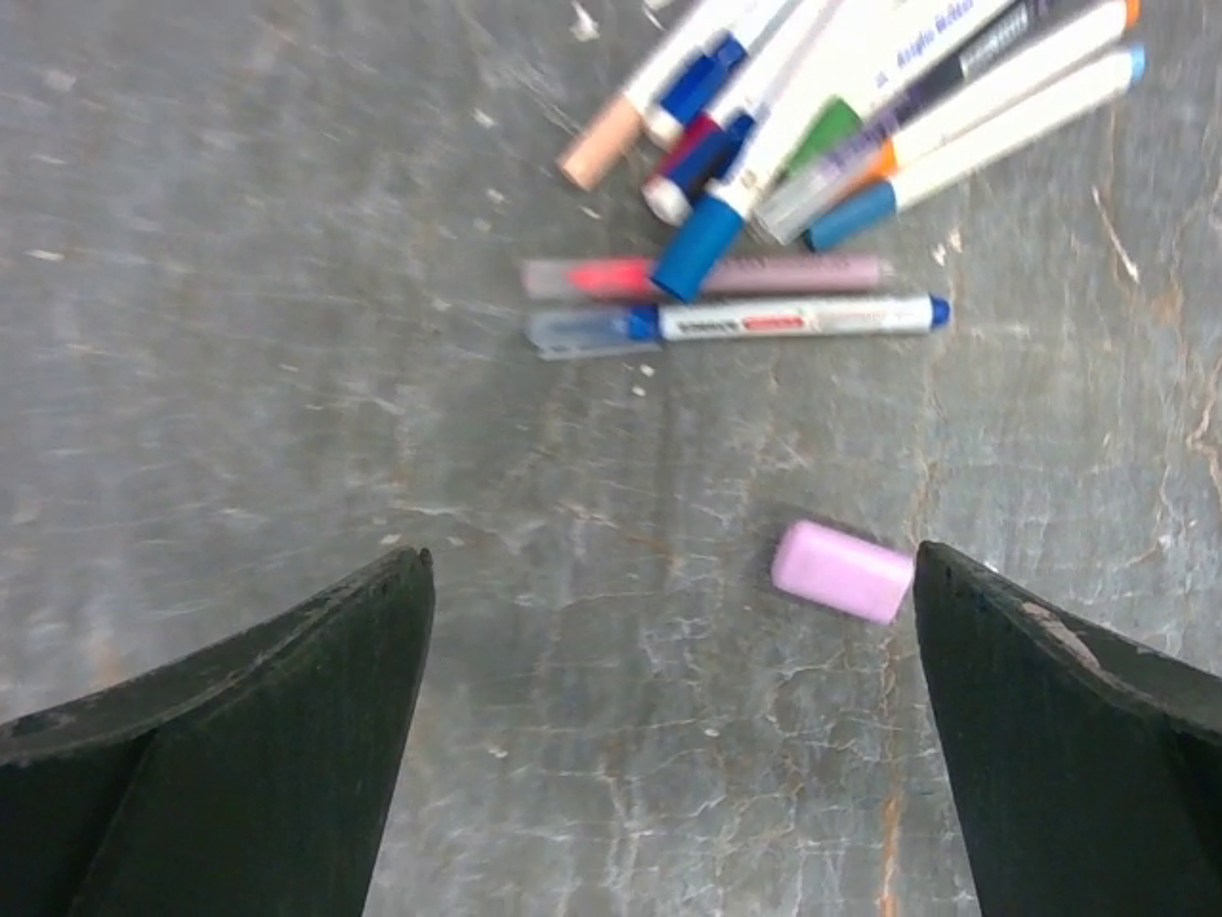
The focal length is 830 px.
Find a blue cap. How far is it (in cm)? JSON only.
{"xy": [867, 209], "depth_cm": 26.3}
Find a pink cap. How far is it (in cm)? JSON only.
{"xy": [839, 572], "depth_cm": 25.5}
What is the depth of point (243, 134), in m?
0.276
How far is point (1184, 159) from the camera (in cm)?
27.2
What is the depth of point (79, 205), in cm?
27.7
